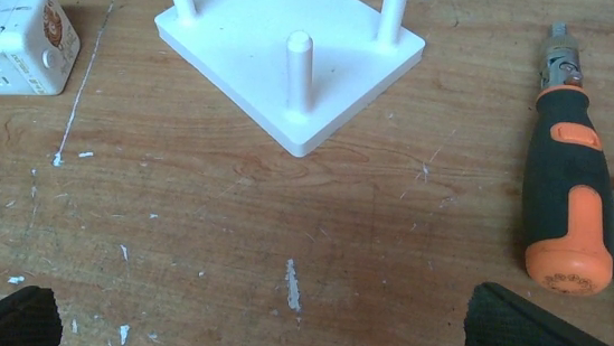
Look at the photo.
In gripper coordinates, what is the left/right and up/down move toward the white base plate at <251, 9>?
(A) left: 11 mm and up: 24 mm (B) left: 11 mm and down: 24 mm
(A) left: 11 mm and up: 24 mm
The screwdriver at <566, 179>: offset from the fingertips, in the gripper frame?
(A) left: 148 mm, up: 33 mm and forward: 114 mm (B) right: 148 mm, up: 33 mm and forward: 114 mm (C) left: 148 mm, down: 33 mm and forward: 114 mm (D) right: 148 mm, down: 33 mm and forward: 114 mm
(D) right: 148 mm, down: 33 mm and forward: 114 mm
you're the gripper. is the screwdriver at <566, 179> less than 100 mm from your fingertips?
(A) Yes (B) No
(B) No
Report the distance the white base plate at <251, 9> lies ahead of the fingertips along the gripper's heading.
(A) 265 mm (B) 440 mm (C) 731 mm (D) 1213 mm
(A) 265 mm
